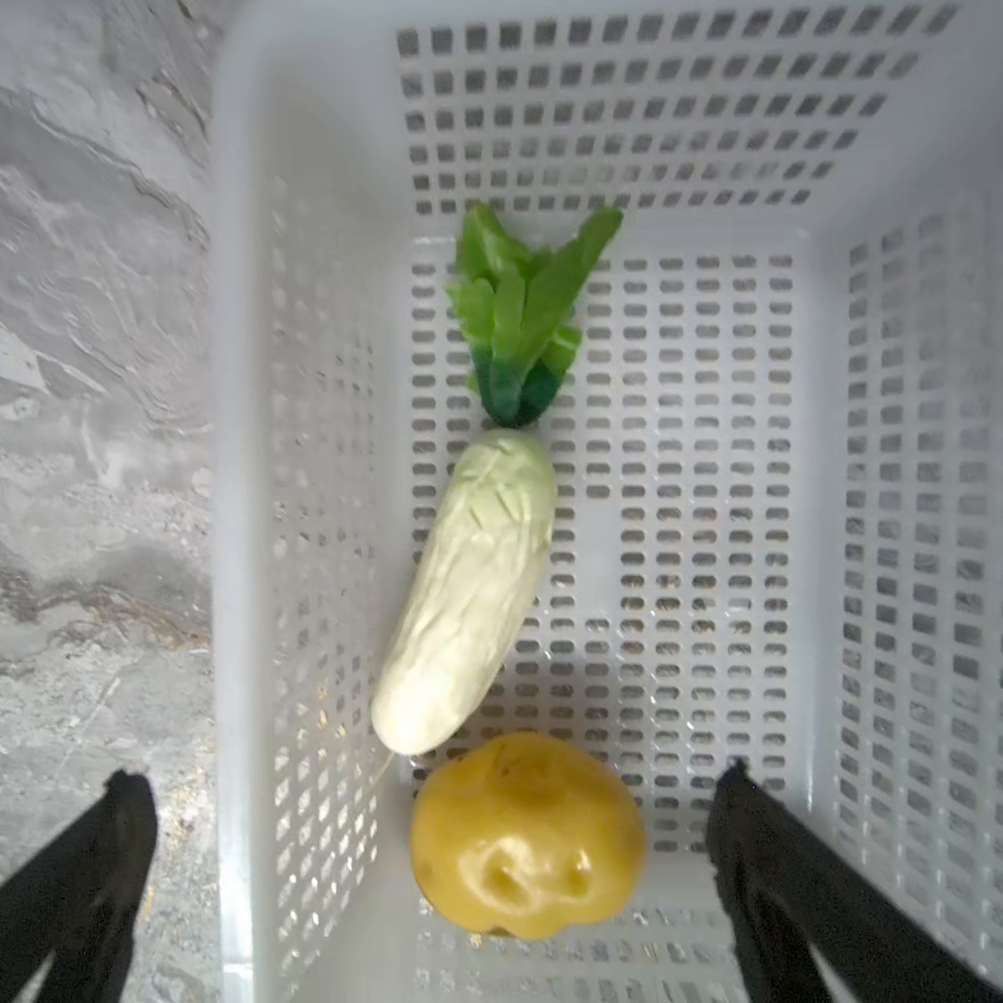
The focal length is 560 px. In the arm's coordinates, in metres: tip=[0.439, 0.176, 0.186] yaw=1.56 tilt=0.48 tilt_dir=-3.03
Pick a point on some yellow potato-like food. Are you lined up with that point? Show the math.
Yellow potato-like food: pixel (526, 820)
Going straight down, the gripper lands at: (448, 636)
Offset right in the image ≈ 0.029 m
Offset up in the image ≈ -0.063 m
Image right, in the arm's axes = (cos(yaw), sin(yaw)) = (cos(1.56), sin(1.56)) = (0.011, 1.000)
Image up, in the arm's axes = (-sin(yaw), cos(yaw)) = (-1.000, 0.011)
Move = offset right · image right + offset up · image up = 0.029 · (0.011, 1.000) + (-0.063) · (-1.000, 0.011) = (0.063, 0.028) m
Goal = tip + move = (0.439, 0.176) + (0.063, 0.028) = (0.502, 0.204) m
Length of the move = √(0.063² + 0.028²) = 0.069 m
Lined up (within 0.02 m)? 0.069 ≥ 0.02, so no
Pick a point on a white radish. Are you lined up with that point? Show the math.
White radish: pixel (482, 562)
Going straight down, the gripper lands at: (448, 636)
Offset right in the image ≈ 0.013 m
Offset up in the image ≈ 0.025 m
Image right, in the arm's axes = (cos(yaw), sin(yaw)) = (cos(1.56), sin(1.56)) = (0.011, 1.000)
Image up, in the arm's axes = (-sin(yaw), cos(yaw)) = (-1.000, 0.011)
Move = offset right · image right + offset up · image up = 0.013 · (0.011, 1.000) + 0.025 · (-1.000, 0.011) = (-0.025, 0.013) m
Goal = tip + move = (0.439, 0.176) + (-0.025, 0.013) = (0.414, 0.189) m
Length of the move = √((-0.025)² + 0.013²) = 0.028 m
Lined up (within 0.02 m)? 0.028 ≥ 0.02, so no
